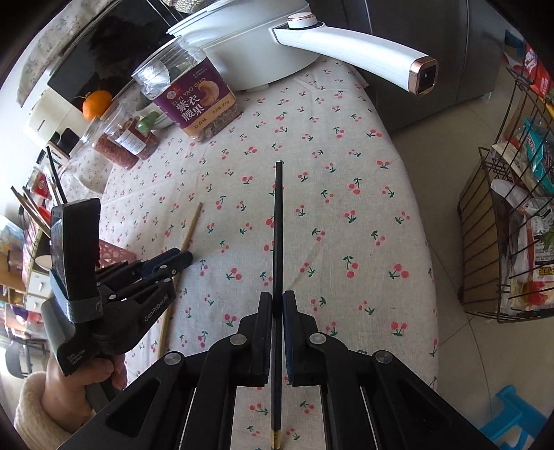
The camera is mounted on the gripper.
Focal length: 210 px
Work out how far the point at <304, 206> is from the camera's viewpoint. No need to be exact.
Approximately 20 cm.
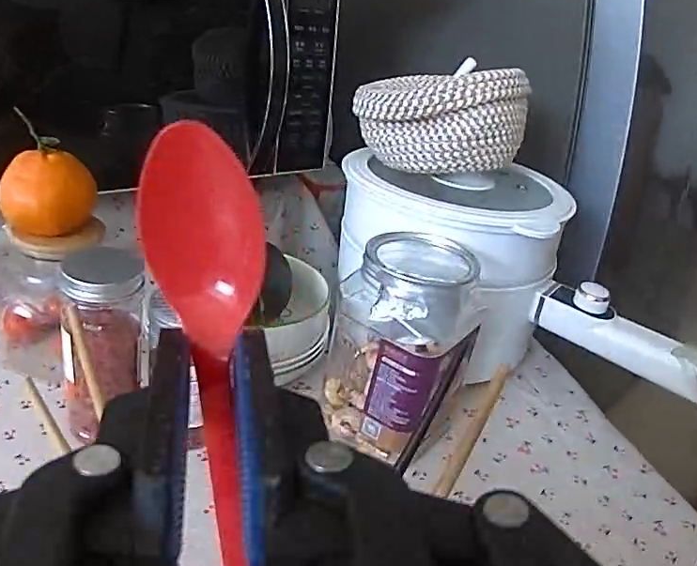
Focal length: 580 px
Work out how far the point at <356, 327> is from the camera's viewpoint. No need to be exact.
Approximately 42 cm.
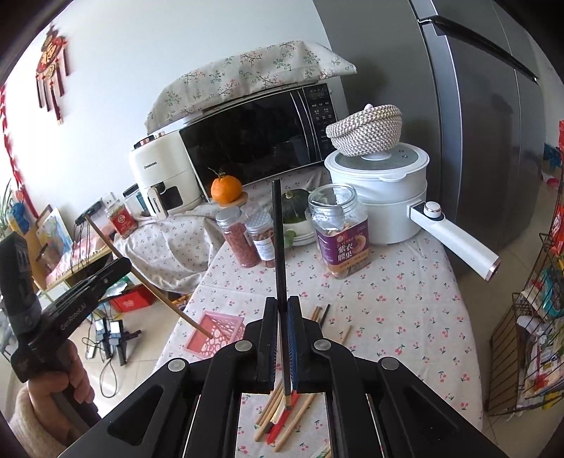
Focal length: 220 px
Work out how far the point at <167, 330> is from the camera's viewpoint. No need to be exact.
Approximately 83 cm.
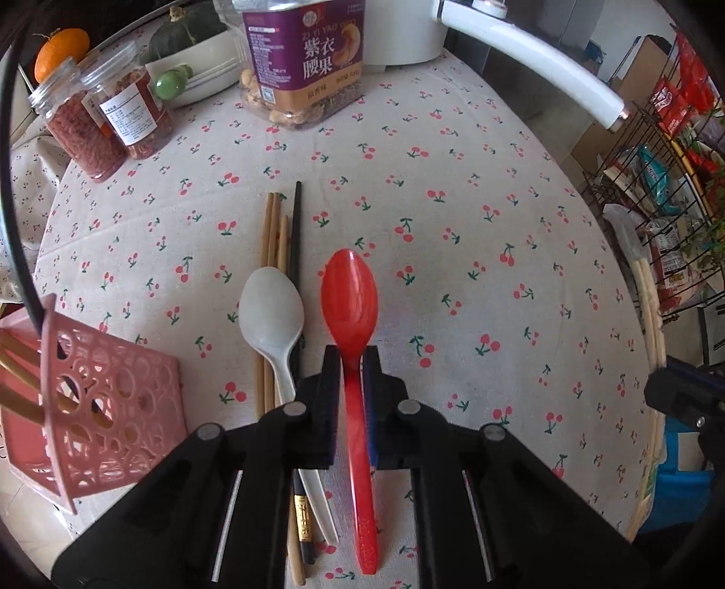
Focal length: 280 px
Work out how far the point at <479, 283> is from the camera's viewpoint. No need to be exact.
Approximately 16 cm.
